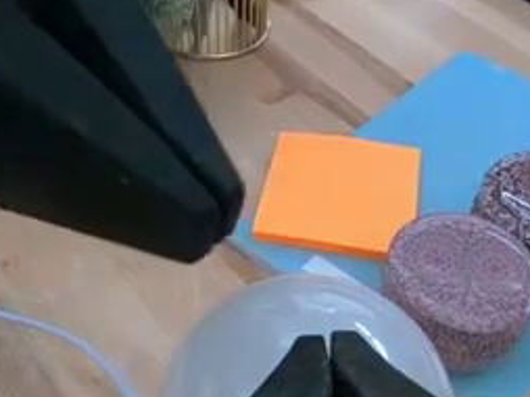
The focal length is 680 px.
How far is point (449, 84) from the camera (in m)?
0.409
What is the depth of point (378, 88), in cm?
41.2
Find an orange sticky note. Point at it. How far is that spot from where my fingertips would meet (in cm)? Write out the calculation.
Where the fingertips would meet: at (335, 378), depth: about 10.9 cm
Orange sticky note: at (339, 205), depth: about 33.4 cm
Ahead = object depth - fingertip depth = 33.4 - 10.9 = 22.5 cm
Right of the fingertips: about 2.4 cm
Down from the fingertips: about -4.6 cm
Straight-line distance = sqrt(ahead^2 + right^2 + down^2) = sqrt(22.5^2 + 2.4^2 + (-4.6)^2) = 23.1 cm
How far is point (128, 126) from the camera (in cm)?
9.4
